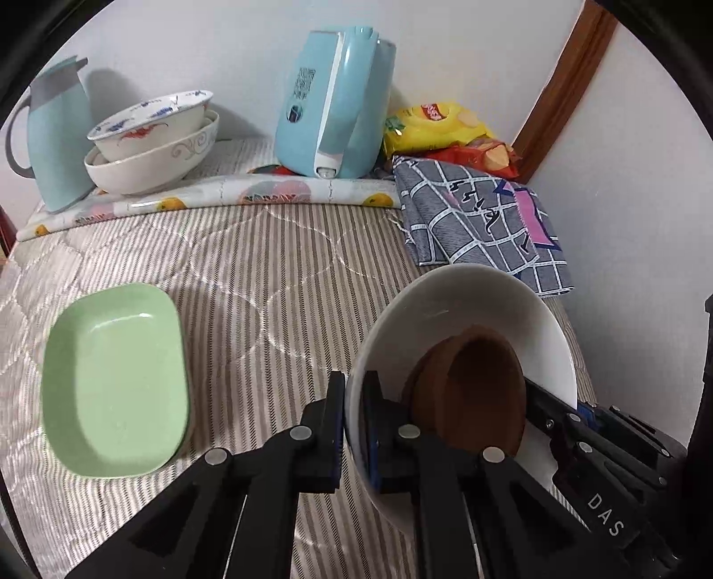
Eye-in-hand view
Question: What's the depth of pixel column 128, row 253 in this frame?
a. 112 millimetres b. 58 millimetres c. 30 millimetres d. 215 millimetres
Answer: d

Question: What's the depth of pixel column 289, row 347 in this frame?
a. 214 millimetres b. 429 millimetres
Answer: a

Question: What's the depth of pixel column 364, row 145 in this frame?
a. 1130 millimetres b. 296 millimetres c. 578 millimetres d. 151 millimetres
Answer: b

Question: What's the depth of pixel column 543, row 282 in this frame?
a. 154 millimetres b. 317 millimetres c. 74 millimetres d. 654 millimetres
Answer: b

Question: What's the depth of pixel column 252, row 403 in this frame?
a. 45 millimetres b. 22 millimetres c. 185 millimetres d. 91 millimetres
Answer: c

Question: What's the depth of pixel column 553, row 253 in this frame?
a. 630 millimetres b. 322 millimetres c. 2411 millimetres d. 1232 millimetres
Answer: b

